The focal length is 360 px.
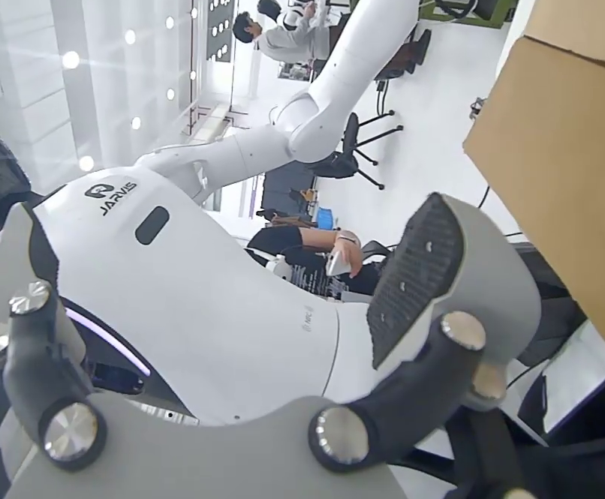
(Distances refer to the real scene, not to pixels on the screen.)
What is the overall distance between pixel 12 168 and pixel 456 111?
2.369m

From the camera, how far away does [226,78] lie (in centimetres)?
628.9

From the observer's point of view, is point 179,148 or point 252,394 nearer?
point 252,394

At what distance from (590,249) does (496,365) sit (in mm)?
193

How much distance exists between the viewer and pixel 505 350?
3.40 inches

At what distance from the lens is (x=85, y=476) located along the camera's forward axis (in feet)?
0.174

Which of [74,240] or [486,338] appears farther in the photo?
[74,240]

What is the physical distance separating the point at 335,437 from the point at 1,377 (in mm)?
71

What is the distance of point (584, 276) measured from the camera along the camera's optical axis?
0.234 meters

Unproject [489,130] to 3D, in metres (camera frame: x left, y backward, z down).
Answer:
(-0.172, -0.354, -0.109)

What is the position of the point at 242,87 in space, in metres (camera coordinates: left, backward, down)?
(1.102, -6.149, -2.917)

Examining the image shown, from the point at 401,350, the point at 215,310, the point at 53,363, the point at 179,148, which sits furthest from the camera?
the point at 179,148

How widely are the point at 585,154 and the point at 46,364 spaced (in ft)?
0.981

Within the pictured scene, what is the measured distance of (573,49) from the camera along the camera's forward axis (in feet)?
0.861

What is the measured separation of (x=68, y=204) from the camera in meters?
0.371

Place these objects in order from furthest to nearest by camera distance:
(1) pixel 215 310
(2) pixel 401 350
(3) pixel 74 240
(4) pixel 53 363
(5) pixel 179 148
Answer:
(5) pixel 179 148, (1) pixel 215 310, (3) pixel 74 240, (2) pixel 401 350, (4) pixel 53 363

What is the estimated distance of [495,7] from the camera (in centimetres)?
163.6

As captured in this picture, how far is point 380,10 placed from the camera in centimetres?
46.2

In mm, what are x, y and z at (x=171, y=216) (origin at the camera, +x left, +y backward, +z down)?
(173, -446, -39)

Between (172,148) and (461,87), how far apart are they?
7.086ft

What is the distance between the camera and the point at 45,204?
37.9cm

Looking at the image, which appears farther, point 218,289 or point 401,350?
point 218,289
